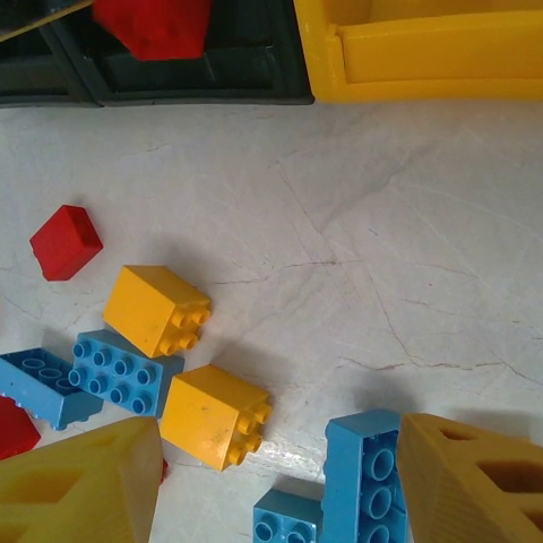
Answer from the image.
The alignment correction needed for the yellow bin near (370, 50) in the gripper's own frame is 3.4 cm right and 7.4 cm up.
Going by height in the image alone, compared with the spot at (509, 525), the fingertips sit higher.
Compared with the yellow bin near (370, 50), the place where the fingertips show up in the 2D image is lower.
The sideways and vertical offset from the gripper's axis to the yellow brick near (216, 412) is 2.6 cm left and 7.3 cm down.
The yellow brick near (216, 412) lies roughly 11.5 cm from the fingertips.
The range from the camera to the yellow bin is 15.9 cm.
